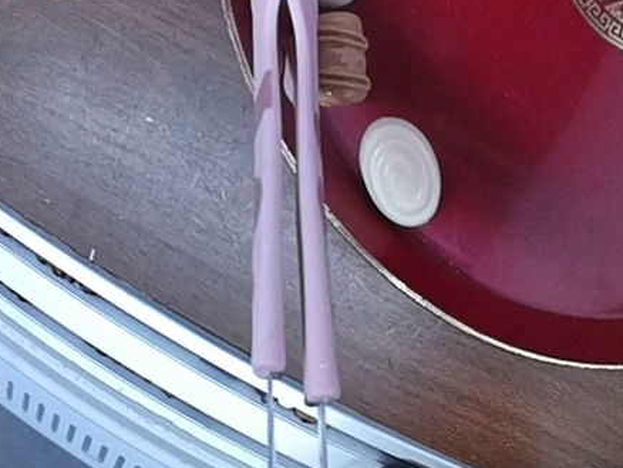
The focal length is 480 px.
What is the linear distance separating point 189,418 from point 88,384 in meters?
0.056

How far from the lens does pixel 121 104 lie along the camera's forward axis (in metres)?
0.180

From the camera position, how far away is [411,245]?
173 millimetres

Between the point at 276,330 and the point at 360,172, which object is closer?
the point at 276,330

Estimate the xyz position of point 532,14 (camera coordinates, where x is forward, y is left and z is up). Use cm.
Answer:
(14.6, -7.8, 7.7)

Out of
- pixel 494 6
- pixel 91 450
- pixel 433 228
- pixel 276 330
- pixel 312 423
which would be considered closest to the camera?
pixel 276 330

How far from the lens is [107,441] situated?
0.235 metres

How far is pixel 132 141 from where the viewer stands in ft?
0.606

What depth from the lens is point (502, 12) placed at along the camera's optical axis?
0.148 metres

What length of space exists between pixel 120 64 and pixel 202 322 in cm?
11.4

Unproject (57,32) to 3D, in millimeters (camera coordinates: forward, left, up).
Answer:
(174, 108, 87)

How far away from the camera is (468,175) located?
16.8 cm

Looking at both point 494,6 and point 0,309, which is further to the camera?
point 0,309

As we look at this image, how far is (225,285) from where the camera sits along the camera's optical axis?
198 millimetres

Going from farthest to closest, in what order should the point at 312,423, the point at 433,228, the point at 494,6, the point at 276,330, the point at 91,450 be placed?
the point at 91,450 > the point at 312,423 > the point at 433,228 > the point at 494,6 > the point at 276,330

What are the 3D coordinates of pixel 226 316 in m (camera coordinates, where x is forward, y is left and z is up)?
(0.202, 0.036, -0.035)

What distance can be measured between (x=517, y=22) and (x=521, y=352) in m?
0.116

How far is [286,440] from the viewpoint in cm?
21.7

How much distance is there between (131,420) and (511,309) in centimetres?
19.0

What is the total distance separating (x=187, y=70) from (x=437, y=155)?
0.099m

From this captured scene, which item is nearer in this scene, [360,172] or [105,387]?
[360,172]

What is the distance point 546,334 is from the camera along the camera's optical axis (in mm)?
166

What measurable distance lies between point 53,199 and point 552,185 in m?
0.210
